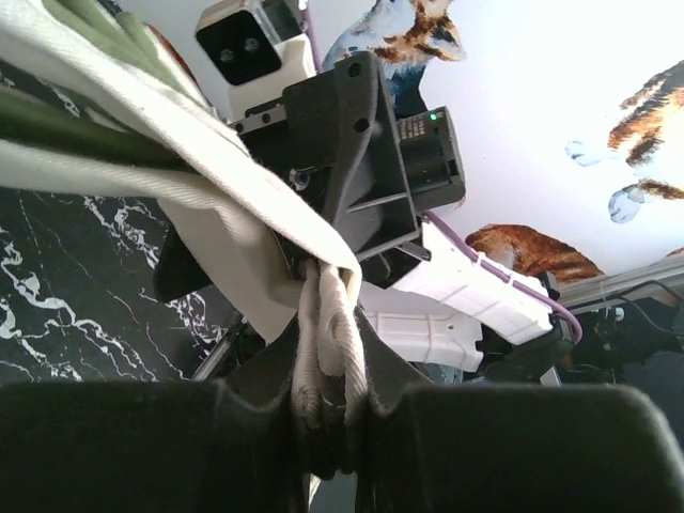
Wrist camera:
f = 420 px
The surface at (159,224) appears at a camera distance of 0.567 m.
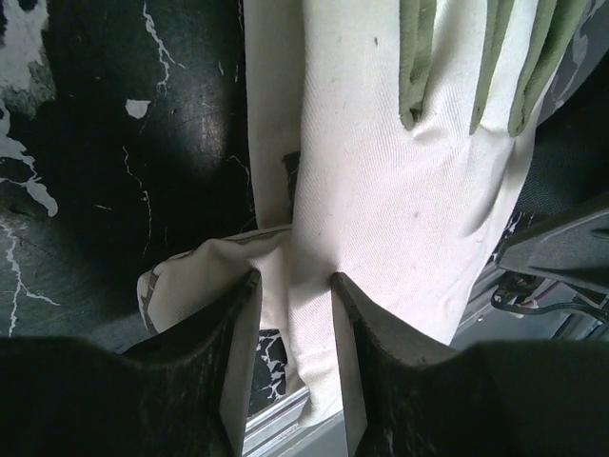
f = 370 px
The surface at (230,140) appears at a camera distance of 0.115 m.
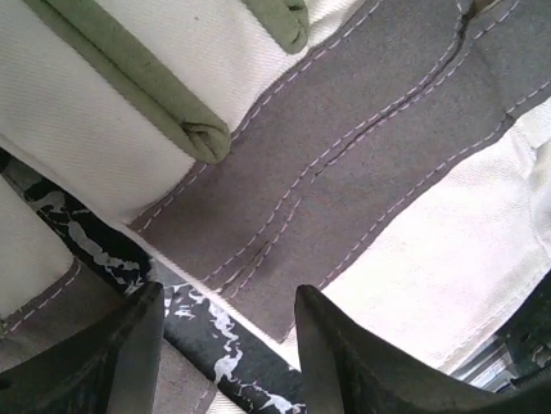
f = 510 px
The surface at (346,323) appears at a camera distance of 0.109 m.
